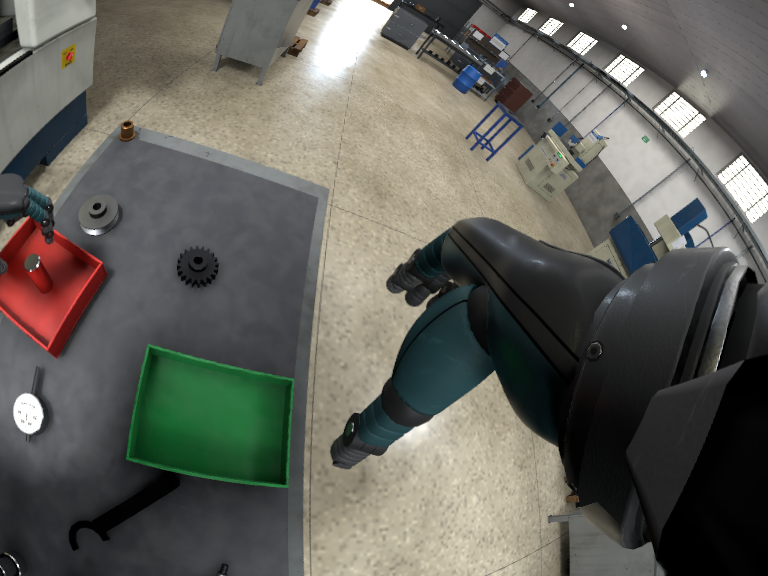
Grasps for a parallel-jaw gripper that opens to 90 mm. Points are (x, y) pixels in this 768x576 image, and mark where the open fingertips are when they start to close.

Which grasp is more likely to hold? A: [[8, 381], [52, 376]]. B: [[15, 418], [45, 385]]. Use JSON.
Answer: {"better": "B", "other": "off_balance"}

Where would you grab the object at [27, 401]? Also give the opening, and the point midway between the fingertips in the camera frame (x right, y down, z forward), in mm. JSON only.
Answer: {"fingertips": [[11, 414], [56, 409]], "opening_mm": 88, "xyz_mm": [-479, 170, 211]}

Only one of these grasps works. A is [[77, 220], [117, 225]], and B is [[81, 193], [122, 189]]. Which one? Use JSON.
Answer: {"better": "A", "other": "misses"}

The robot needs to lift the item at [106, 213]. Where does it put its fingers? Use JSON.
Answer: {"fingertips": [[77, 223], [120, 208]]}

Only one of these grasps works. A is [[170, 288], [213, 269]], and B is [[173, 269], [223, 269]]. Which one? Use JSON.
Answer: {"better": "B", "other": "finger_hits_object"}

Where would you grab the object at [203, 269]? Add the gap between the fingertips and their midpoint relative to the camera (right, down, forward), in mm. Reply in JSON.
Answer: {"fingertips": [[172, 266], [223, 269]], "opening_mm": 90, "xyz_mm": [-310, -33, 465]}

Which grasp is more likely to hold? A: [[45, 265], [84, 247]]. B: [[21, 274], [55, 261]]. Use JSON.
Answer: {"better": "B", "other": "finger_hits_object"}

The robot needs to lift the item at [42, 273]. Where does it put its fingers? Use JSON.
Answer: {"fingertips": [[27, 284], [50, 263]]}

